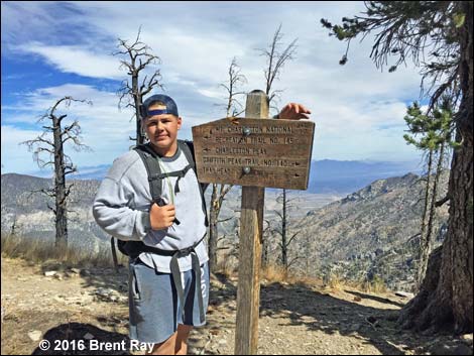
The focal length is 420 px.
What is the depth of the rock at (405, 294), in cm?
873.0
